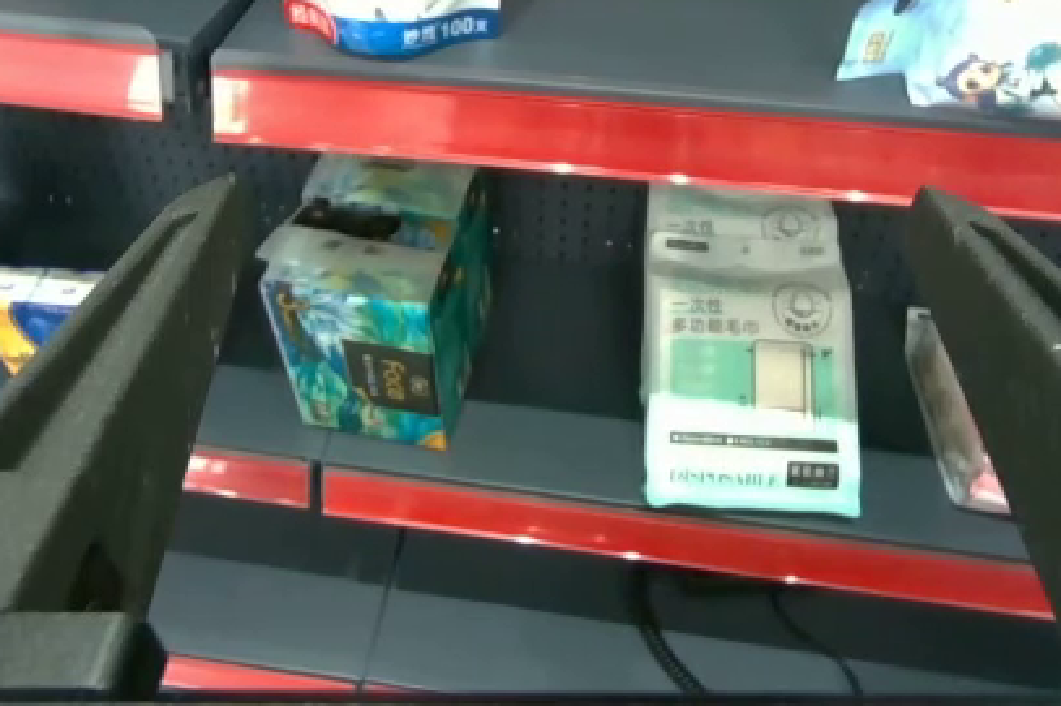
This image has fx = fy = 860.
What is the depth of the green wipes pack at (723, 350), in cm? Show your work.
Physical size: about 16.6 cm
Endpoints: (644, 348), (849, 355)
Size in the image = sqrt((849 - 644)^2 + (355 - 348)^2) = 205 px
Depth = focal length * physical size / size in the image = 860 * 16.6 / 205 = 69.6 cm
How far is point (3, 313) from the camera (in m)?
0.644
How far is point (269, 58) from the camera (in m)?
0.451
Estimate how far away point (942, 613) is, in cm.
95.7
